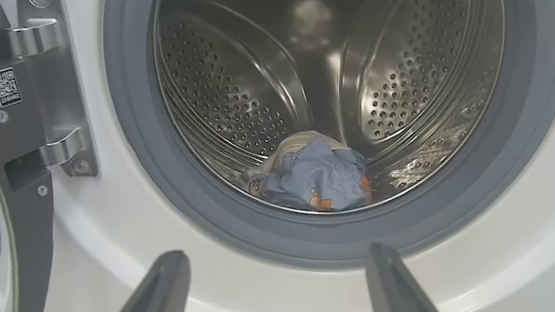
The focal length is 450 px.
### Which is nearer to us in this shot, the point at (139, 157) or the point at (11, 105)?
The point at (11, 105), I think.

### Which is nearer to us in this shot, the point at (465, 155) or the point at (267, 192)?
That's the point at (465, 155).

### Please determine how far apart the point at (139, 157) and the point at (163, 165) are. Report lengths in cm.
Roughly 1.8 centimeters.

